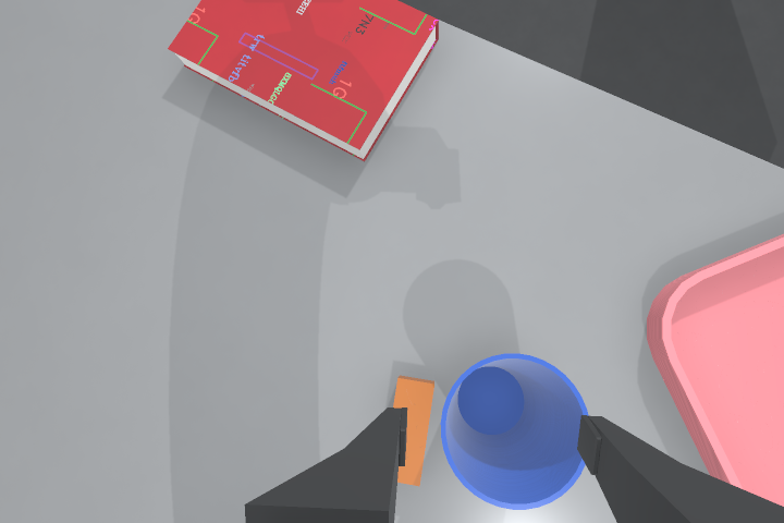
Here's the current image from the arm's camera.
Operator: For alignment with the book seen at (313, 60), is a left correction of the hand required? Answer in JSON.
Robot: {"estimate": true}
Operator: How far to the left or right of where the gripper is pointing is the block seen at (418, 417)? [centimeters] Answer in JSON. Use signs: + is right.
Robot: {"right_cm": -2.8}
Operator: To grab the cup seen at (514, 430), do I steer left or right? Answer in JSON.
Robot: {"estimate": "right"}
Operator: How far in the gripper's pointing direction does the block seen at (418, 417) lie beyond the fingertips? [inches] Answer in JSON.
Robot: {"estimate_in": 6.7}
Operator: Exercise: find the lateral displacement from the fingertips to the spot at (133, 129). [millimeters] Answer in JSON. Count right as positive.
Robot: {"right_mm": -306}
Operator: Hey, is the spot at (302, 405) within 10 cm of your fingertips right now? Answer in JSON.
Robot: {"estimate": false}
